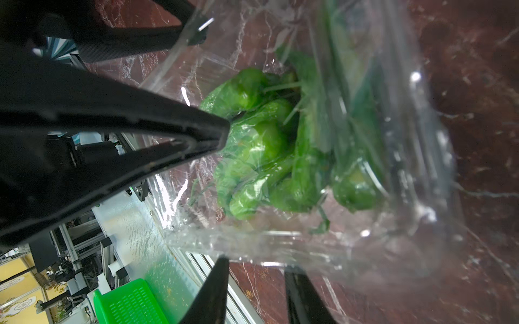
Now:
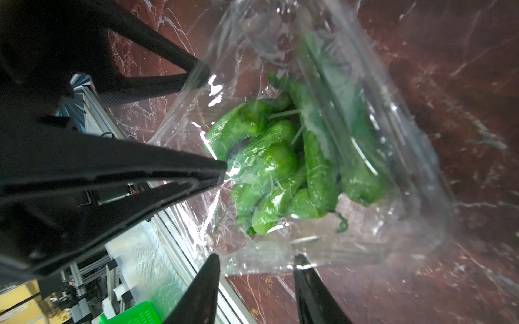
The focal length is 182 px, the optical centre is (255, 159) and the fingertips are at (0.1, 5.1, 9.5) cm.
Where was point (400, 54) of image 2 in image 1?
[438, 17]
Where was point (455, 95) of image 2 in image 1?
[499, 68]
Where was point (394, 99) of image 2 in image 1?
[423, 73]
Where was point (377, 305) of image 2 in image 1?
[377, 291]
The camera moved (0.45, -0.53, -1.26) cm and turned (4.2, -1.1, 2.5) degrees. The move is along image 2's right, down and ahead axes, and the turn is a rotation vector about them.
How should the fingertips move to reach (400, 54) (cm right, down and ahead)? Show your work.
In image 1: (438, 17)
Lens distortion: small
Without the rotation = (438, 17) rotated by (-4.2, 1.1, -2.5) degrees = (429, 28)
Disparity in x = 429 - 400 = 29 px
Pixels from centre = 429 - 255 = 174 px
Depth = (focal length * move right - pixels from centre * move ahead) / disparity = (182 * 0.45 - 174 * (-1.26)) / 29 = (81.9 - (-219.24)) / 29 = 301.14 / 29 = 10.4 cm
Right of the camera: about 8.3 cm
Down from the camera: about -5.6 cm
Offset = (right, down, depth) - fingertips = (8.3, -5.6, 10.4) - (0.1, 5.1, 9.5) = (8.2, -10.7, 0.9) cm
Would the fingertips close on that exact spot? no
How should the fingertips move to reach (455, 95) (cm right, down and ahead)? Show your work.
In image 1: (499, 68)
Lens distortion: small
Without the rotation = (499, 68) rotated by (-4.2, 1.1, -2.5) degrees = (496, 72)
Disparity in x = 496 - 455 = 41 px
Pixels from centre = 496 - 255 = 241 px
Depth = (focal length * move right - pixels from centre * move ahead) / disparity = (182 * 0.45 - 241 * (-1.26)) / 41 = (81.9 - (-303.66)) / 41 = 385.56 / 41 = 9.4 cm
Right of the camera: about 10.4 cm
Down from the camera: about -3.1 cm
Offset = (right, down, depth) - fingertips = (10.4, -3.1, 9.4) - (0.1, 5.1, 9.5) = (10.3, -8.2, -0.1) cm
Would the fingertips close on that exact spot? no
